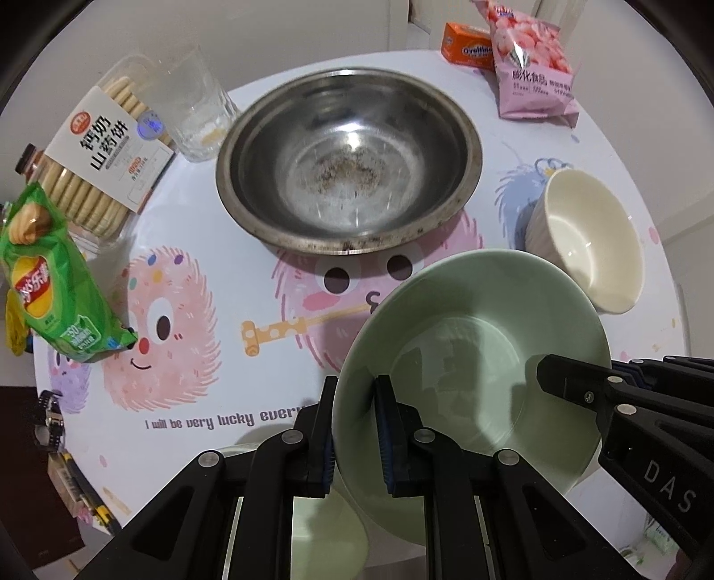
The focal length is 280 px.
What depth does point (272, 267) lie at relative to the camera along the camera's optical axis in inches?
7.87

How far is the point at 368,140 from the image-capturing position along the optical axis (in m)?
0.209

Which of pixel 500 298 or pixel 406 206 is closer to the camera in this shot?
pixel 500 298

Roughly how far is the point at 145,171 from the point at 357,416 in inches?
12.60

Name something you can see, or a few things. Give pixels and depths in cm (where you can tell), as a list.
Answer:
- clear glass [197,107]
- pale green bowl [469,357]: 13.3 cm
- white bowl [589,237]: 17.8 cm
- orange box [467,45]
- pink snack bag [531,63]
- biscuit box [103,152]

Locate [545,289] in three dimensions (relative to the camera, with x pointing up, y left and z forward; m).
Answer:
(0.010, -0.077, 0.094)

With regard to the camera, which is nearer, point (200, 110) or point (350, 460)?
point (350, 460)

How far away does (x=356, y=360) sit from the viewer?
0.292ft

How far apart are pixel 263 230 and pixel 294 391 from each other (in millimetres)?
110

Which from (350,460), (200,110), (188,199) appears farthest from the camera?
(188,199)

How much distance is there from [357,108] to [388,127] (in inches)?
1.31

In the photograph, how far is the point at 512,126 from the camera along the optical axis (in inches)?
8.37

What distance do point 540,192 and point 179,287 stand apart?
34.1cm

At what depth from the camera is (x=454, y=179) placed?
6.12 inches

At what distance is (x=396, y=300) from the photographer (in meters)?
0.092

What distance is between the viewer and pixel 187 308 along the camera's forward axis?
19.9cm

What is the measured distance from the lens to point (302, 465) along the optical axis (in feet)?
0.230

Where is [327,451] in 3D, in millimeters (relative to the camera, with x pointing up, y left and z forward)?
(-42, 9, 76)
